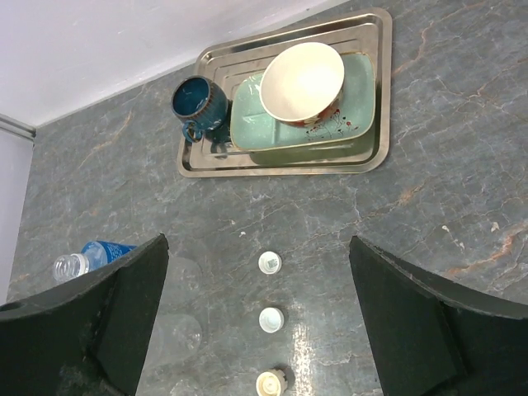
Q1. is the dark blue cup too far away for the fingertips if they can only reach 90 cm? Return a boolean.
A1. False

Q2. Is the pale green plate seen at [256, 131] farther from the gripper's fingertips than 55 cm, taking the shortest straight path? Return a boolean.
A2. False

